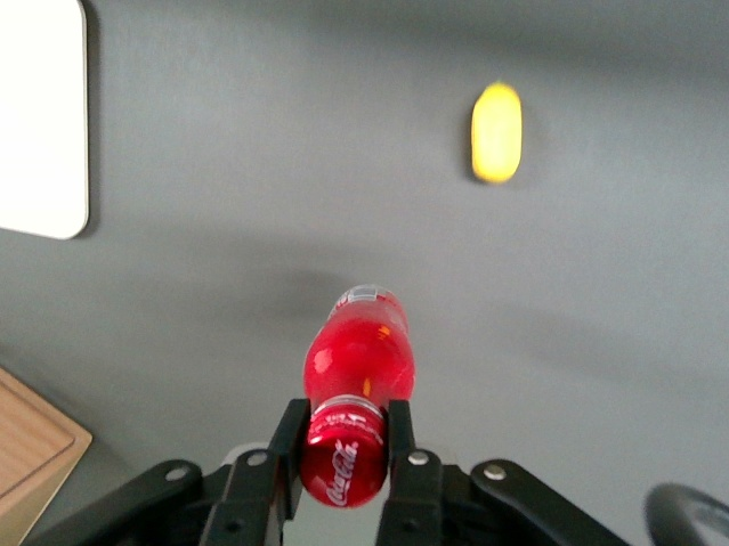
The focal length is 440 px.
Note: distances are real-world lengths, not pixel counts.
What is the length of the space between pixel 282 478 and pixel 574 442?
1.603ft

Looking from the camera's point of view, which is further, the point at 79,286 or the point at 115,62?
the point at 79,286

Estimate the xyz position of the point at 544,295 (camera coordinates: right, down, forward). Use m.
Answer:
(0.191, 0.024, 0.462)

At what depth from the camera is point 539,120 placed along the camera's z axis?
0.422 metres

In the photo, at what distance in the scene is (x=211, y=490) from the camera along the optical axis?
104mm

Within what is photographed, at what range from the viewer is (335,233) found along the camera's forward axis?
472 mm

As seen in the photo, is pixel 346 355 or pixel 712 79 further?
pixel 712 79

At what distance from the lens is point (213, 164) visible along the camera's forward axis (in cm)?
46.9

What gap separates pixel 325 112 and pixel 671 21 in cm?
32.7

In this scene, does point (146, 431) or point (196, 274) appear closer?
point (196, 274)

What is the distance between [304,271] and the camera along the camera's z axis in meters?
0.487

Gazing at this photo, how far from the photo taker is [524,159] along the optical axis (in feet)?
1.417

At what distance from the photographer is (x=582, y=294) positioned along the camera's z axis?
1.501 ft

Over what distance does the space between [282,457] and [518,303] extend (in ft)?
1.311

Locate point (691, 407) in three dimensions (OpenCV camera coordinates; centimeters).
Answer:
(36.0, 14.8, 47.3)

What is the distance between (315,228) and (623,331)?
0.347 m

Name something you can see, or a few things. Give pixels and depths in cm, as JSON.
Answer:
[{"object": "bottle", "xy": [355, 372], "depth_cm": 16.0}]

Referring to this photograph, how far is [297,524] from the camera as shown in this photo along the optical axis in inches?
22.51
